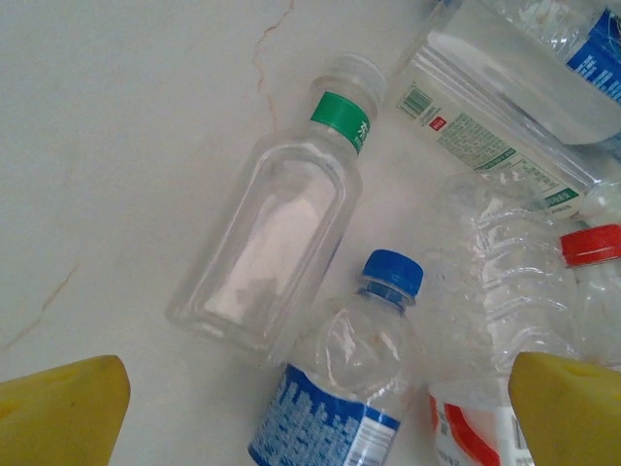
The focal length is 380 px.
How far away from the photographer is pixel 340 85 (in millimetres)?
195

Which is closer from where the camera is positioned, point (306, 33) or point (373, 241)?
point (373, 241)

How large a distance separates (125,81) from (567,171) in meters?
0.258

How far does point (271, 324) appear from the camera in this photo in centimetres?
16.3

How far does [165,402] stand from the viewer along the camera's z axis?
200 millimetres

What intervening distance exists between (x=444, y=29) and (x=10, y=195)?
257 millimetres

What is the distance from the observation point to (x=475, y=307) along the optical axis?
0.175 meters

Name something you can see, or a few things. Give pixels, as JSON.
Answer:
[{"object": "green band", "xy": [341, 117]}]

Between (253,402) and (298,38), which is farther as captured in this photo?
(298,38)

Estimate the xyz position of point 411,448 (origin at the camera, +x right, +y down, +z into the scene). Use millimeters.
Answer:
(56, 119, 210)

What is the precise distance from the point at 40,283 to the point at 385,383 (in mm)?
187

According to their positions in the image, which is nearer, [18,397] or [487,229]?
[18,397]

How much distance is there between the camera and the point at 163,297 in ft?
0.689

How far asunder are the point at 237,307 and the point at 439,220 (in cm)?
10.6

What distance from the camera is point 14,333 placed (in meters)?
0.198

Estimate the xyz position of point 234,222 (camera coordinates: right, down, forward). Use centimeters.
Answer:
(-3.4, -0.4, 16.9)

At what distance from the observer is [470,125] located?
203mm

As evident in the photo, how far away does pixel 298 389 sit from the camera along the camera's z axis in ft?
0.539
